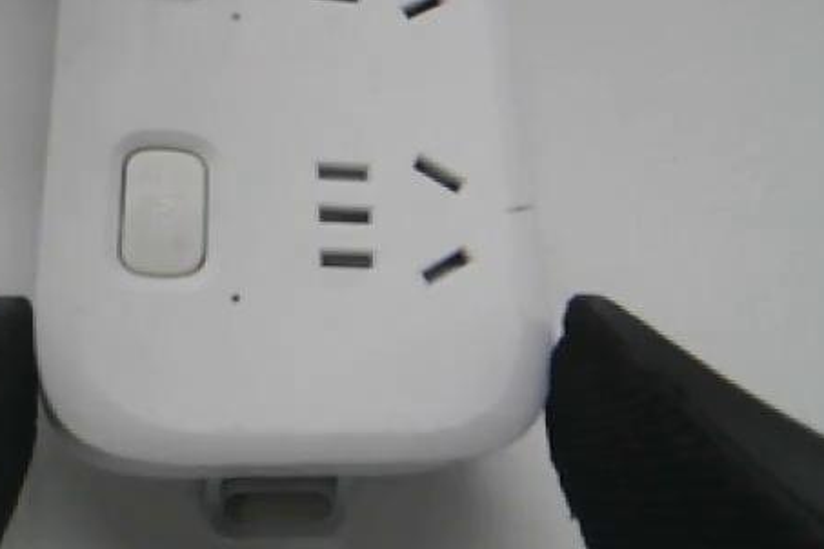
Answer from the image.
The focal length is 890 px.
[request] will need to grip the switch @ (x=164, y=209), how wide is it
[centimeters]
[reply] around 1.0 cm
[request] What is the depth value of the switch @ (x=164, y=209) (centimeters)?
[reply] around 10.8 cm
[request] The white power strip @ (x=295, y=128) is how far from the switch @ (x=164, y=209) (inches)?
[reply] around 0.8 in
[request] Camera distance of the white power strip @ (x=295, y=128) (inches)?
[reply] around 4.5 in
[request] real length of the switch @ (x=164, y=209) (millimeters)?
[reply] around 16 mm
